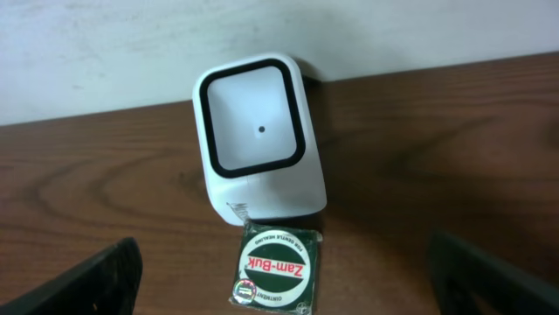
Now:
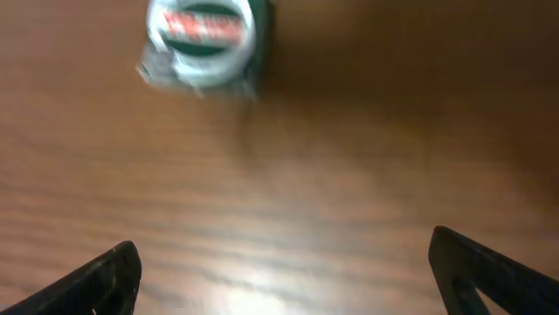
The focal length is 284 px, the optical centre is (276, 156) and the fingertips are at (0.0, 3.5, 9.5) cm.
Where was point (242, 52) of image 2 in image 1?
[303, 287]
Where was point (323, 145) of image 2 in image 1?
out of view
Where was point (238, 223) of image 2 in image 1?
out of view
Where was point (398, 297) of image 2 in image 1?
out of view
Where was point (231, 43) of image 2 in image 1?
[296, 280]
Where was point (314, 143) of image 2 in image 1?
out of view
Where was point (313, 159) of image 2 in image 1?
out of view
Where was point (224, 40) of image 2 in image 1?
[291, 278]
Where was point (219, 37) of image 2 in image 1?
[287, 276]
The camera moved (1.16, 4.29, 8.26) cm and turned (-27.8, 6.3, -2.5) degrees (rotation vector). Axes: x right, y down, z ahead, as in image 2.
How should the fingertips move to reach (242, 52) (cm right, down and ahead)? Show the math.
Match in image 1: (303, 287)
Lens distortion: small
Corrected for the turn = (303, 287) rotated by (27.8, -6.3, 2.5) degrees = (268, 141)
Shift in y = 141 − 52 = 89 px
Pixels from centre = 141 − 156 = -15 px
Depth = (focal length × move down − pixels from centre × move ahead) / shift = (284 × 4.29 − (-15) × 8.26) / 89 = (1218.36 − (-123.9)) / 89 = 1342.26 / 89 = 15.1 cm
Right of the camera = (x − centre x) × depth / focal length = (242 − 276) × 15.1 / 284 = -1.8 cm
Down from the camera = (y − centre y) × depth / focal length = (52 − 156) × 15.1 / 284 = -5.5 cm
Offset = (right, down, depth) − fingertips = (-1.8, -5.5, 15.1) − (0.0, 3.5, 9.5) = (-1.8, -9.0, 5.6) cm
Between the fingers? no
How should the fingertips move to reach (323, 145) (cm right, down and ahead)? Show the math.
Match in image 1: out of view, so can't triangulate
Depth by eye ≈ 17.3 cm
Right of the camera = (x − centre x) × depth / focal length = (323 − 276) × 17.3 / 284 = 2.9 cm
Down from the camera = (y − centre y) × depth / focal length = (145 − 156) × 17.3 / 284 = -0.7 cm
Offset = (right, down, depth) − fingertips = (2.9, -0.7, 17.3) − (0.0, 3.5, 9.5) = (2.9, -4.2, 7.8) cm
Between the fingers? no
